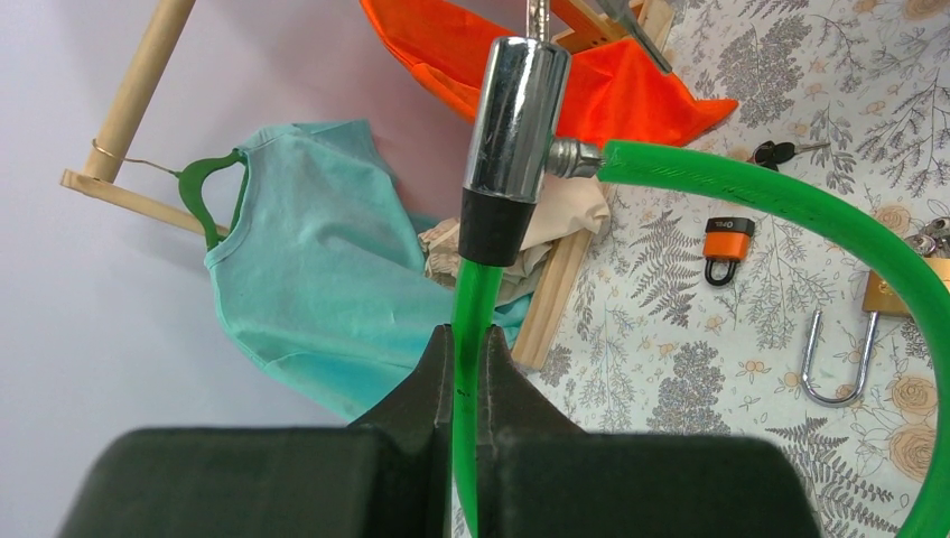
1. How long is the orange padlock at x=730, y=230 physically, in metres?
0.071 m
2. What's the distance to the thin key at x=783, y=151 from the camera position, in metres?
0.497 m
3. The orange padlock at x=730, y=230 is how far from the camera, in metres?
0.494 m
